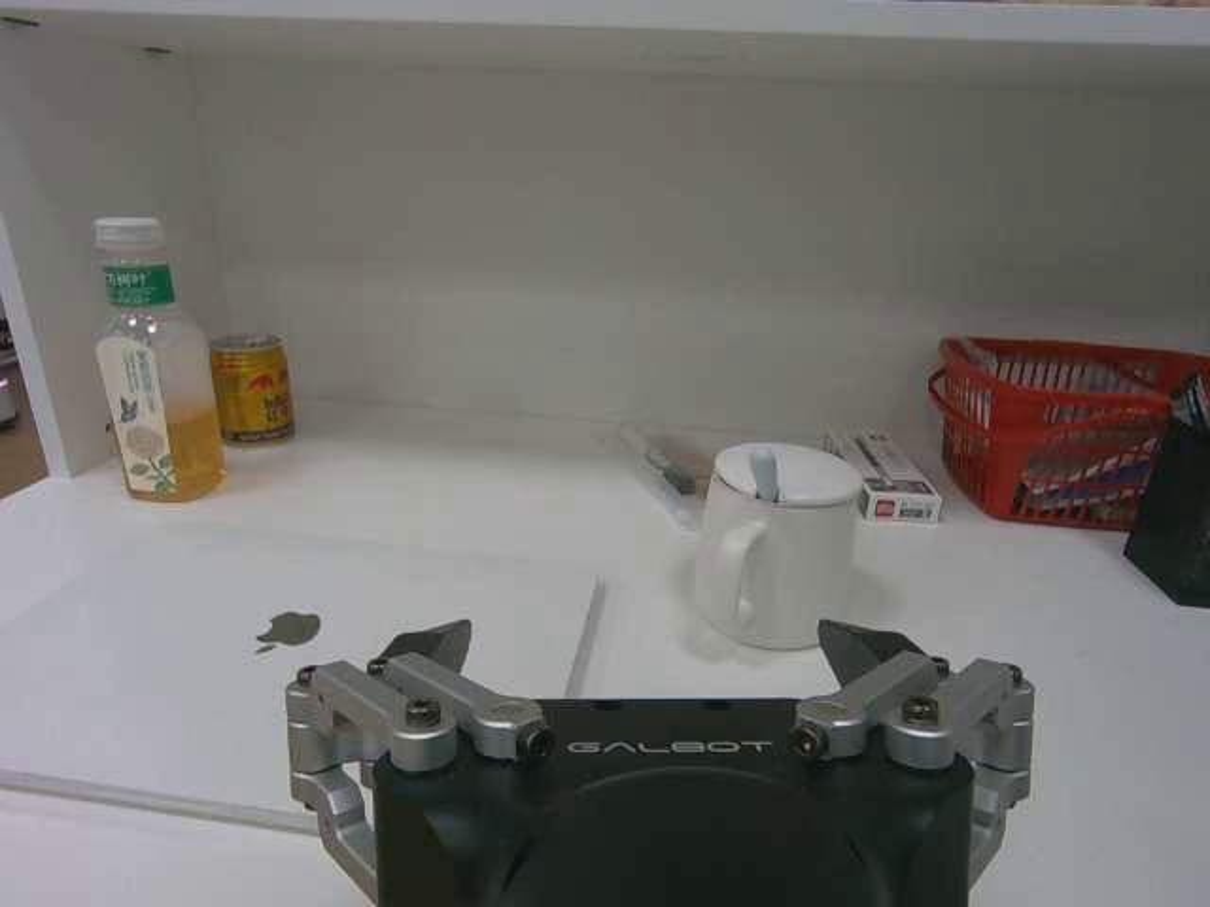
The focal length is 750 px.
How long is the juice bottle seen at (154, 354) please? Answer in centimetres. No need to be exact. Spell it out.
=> Twenty centimetres
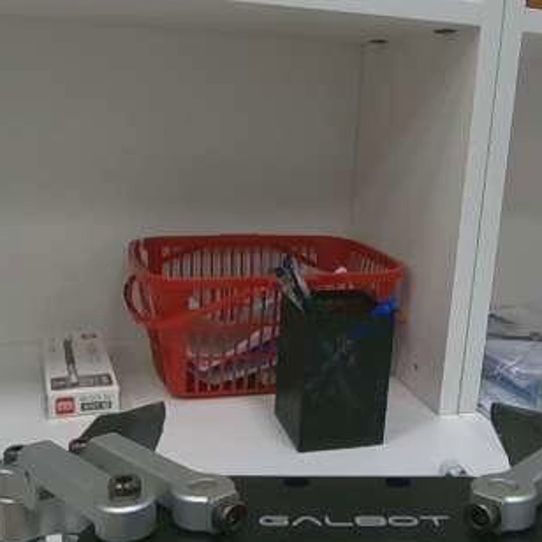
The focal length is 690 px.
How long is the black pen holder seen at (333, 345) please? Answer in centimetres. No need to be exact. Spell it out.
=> Thirteen centimetres
